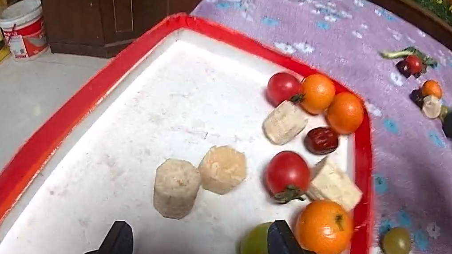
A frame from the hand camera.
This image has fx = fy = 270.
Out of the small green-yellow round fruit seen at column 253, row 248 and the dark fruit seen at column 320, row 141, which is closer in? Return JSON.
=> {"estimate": "small green-yellow round fruit"}
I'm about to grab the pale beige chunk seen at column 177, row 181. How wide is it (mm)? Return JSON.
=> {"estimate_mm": 23}
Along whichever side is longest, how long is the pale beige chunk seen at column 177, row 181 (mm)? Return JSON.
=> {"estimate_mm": 34}
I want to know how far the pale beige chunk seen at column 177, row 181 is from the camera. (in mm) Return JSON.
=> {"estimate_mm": 141}
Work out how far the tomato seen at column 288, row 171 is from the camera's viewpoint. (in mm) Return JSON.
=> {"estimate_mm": 157}
